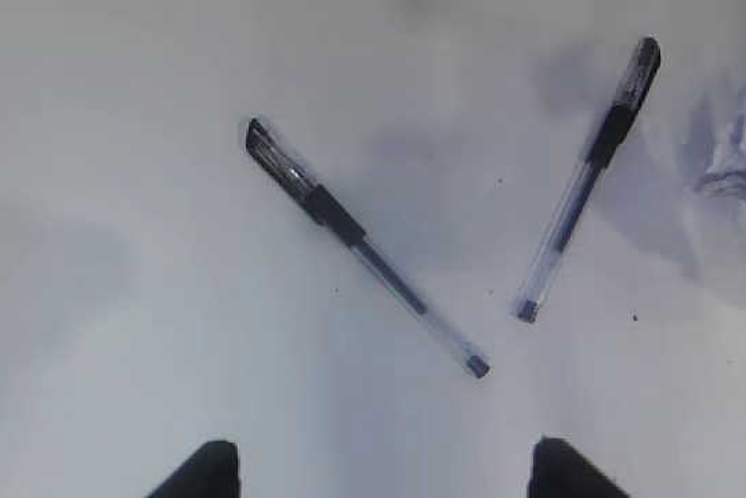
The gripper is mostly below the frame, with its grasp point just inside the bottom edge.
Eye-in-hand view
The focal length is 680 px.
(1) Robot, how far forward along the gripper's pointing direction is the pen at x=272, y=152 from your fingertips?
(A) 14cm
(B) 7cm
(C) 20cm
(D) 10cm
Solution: C
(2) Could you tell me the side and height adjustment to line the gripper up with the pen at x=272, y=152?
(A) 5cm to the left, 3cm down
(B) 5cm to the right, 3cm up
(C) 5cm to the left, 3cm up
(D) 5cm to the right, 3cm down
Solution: C
